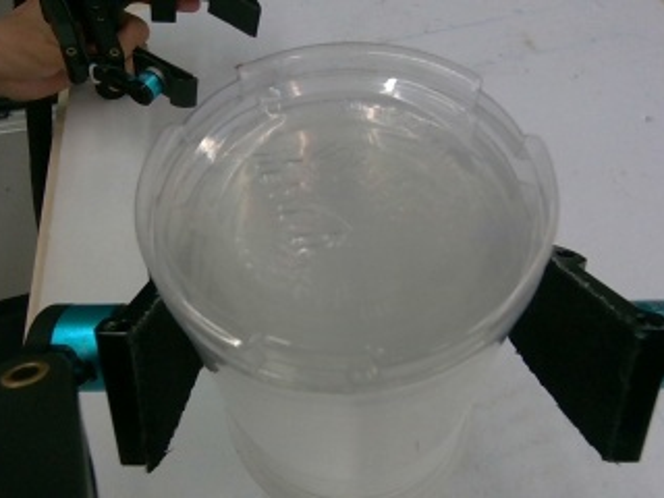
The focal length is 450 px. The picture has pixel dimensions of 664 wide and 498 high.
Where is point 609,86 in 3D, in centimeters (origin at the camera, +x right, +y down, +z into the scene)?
(20.2, -11.9, 33.6)

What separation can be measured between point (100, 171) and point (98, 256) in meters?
0.075

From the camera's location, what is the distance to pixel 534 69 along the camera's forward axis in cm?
35.2

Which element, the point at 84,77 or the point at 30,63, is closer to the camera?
the point at 84,77

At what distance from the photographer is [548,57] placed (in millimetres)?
359

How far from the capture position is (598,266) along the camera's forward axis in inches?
10.07

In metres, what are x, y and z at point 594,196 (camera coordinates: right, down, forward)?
(0.160, -0.032, 0.283)

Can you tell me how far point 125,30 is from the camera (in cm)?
26.9

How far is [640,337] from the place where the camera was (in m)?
0.069

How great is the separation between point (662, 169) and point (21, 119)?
5.080 ft

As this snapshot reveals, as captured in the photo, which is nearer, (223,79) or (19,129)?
(223,79)

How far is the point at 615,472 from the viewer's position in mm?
201

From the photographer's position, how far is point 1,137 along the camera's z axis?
4.166 feet

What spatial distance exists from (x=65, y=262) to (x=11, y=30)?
0.157m

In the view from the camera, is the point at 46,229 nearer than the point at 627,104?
Yes

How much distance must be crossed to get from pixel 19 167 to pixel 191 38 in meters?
1.097

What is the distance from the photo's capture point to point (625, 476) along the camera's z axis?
0.200m

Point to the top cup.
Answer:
[343,208]
